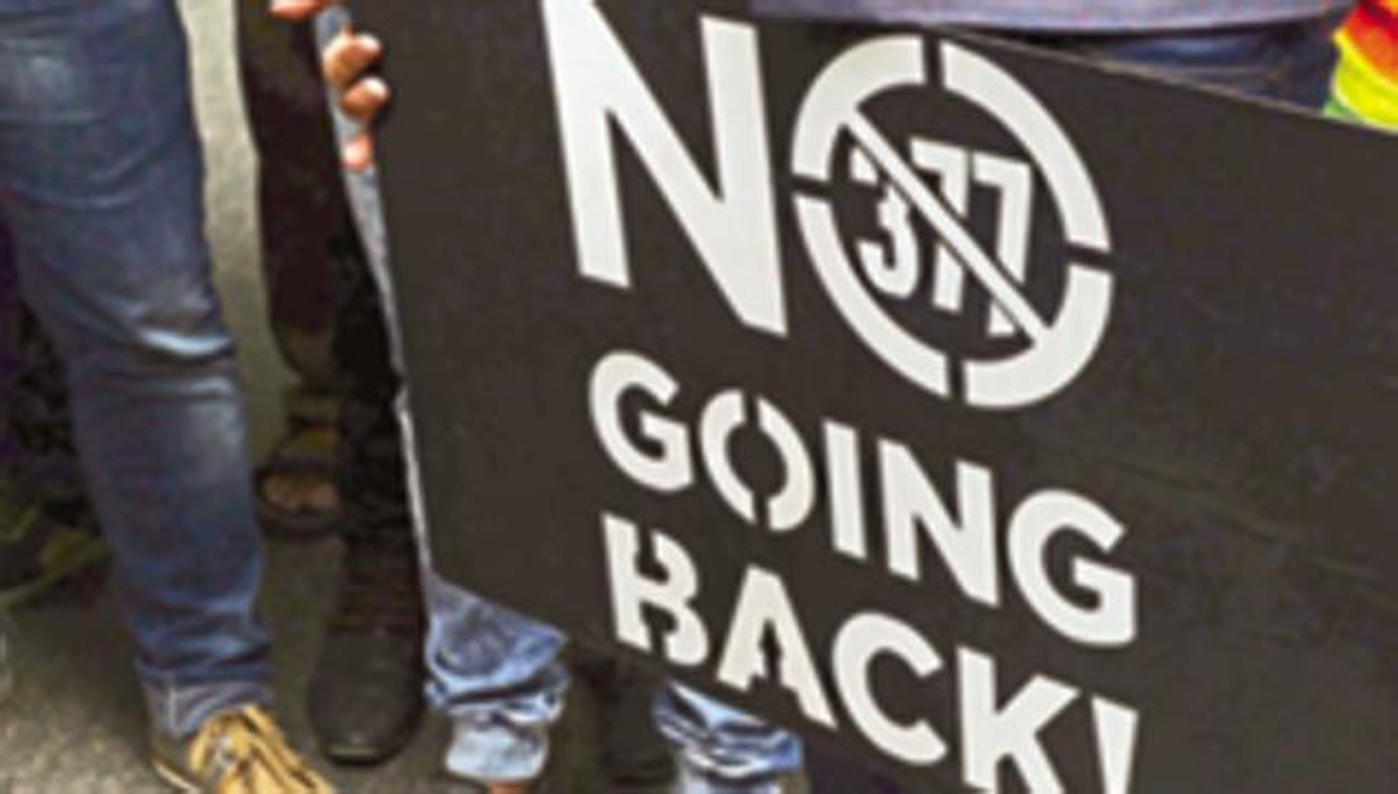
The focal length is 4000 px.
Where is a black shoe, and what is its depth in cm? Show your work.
Location: (371, 655)
Edge pixels: (356, 764), (387, 537)
Apparent span = sqrt((387 - 356)^2 + (764 - 537)^2) = 229 px
True span ≈ 24.9 cm
Depth = focal length * true span / apparent span = 4000 * 24.9 / 229 = 434.9 cm
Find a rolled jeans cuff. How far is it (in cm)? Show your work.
Location: (198, 704)
Edge pixels: (149, 713), (269, 690)
Apparent span = sqrt((269 - 149)^2 + (713 - 690)^2) = 122 px
True span ≈ 12.9 cm
Depth = focal length * true span / apparent span = 4000 * 12.9 / 122 = 423.0 cm
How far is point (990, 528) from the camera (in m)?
2.93
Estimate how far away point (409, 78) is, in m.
3.10
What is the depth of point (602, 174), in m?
3.01
